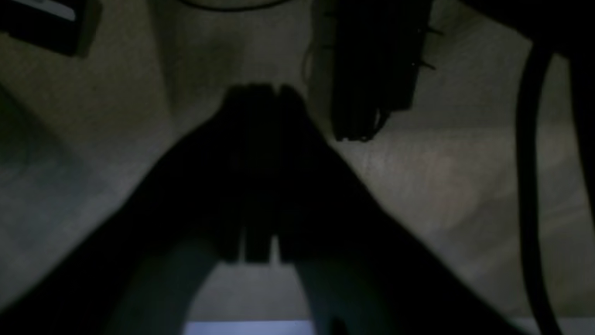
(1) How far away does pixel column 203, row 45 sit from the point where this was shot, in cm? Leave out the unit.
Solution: 62.0
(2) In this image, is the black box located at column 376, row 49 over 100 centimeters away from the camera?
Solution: no
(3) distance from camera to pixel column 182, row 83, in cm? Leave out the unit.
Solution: 66.0
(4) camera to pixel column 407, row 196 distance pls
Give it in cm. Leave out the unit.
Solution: 87.6
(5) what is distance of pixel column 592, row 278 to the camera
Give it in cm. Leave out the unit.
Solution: 108.3
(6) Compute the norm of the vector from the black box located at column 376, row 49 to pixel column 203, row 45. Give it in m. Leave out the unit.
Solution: 0.256
